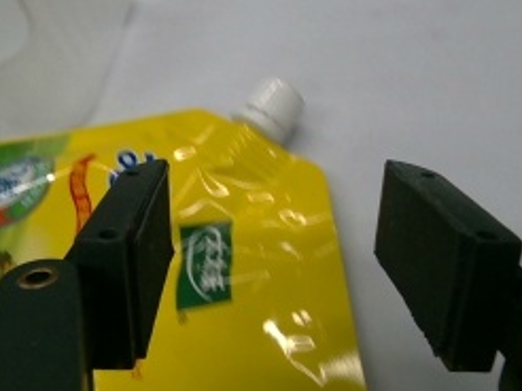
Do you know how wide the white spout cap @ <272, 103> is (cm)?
2.2 centimeters
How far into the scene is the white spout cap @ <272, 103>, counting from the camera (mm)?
177 millimeters
